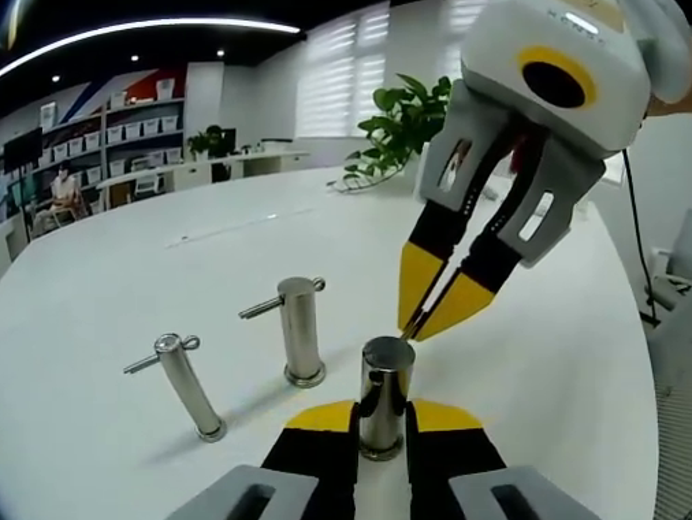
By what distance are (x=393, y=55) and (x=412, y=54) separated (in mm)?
268

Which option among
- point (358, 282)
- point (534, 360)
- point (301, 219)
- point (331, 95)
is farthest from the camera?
point (331, 95)

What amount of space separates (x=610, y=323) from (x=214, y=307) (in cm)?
40.1

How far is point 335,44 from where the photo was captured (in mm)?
3230

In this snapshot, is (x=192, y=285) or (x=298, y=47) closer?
(x=192, y=285)

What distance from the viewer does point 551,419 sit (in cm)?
12.3

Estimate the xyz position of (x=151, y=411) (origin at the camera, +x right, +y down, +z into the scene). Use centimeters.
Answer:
(-12.4, 8.9, 13.1)

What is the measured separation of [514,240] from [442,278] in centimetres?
18.6

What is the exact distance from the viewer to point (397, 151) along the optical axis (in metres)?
0.754

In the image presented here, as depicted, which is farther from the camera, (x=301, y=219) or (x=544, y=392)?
(x=301, y=219)

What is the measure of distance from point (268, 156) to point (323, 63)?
173.5 cm

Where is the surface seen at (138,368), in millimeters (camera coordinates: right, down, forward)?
(-91, 44, 94)

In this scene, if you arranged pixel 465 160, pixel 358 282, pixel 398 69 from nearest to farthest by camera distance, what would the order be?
pixel 465 160 < pixel 358 282 < pixel 398 69

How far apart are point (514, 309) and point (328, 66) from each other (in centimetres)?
424.0

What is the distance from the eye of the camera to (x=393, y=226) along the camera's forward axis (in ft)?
1.543

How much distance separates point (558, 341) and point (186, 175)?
3.040 m

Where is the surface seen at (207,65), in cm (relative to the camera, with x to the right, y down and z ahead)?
(-270.4, -364.8, 406.0)

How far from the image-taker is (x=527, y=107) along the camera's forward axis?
8.8cm

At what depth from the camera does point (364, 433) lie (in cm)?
11.5

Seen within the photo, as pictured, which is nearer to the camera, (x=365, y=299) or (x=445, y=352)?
(x=445, y=352)

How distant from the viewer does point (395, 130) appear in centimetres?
73.2

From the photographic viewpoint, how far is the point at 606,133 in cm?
6.3

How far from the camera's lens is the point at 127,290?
26.2cm
